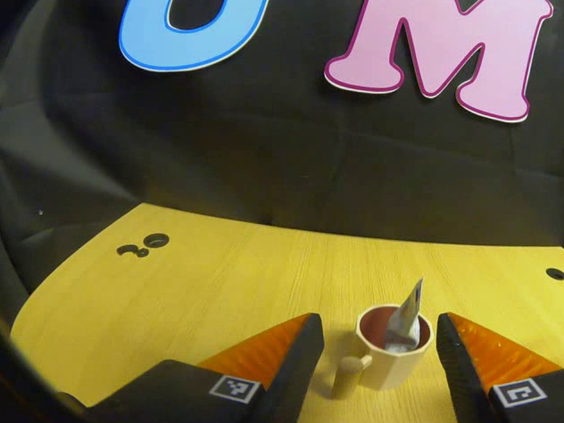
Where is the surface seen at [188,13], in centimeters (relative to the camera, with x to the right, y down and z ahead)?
(-19.2, -33.8, 34.1)

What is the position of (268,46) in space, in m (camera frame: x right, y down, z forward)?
(-0.043, -0.272, 0.366)

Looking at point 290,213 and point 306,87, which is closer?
point 306,87

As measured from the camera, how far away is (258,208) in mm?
582

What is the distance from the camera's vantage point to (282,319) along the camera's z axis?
382 millimetres

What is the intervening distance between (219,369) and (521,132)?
55.5cm

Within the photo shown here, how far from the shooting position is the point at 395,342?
236 millimetres

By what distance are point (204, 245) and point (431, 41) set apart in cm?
55.3

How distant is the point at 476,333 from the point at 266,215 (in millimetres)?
508

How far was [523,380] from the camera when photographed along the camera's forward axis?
0.05m

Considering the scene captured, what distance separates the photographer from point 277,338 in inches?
4.88

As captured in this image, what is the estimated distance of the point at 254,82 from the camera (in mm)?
407

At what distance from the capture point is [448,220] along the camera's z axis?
502mm

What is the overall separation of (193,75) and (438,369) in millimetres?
604

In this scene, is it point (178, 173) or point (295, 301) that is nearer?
point (295, 301)

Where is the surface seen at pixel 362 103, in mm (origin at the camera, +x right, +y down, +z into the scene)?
(114, -187, 395)

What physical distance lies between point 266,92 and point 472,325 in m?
0.43

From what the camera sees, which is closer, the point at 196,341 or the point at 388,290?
the point at 196,341

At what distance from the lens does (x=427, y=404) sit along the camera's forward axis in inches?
8.95

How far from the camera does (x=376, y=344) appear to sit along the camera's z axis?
0.883ft

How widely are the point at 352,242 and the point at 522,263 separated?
39.3 cm
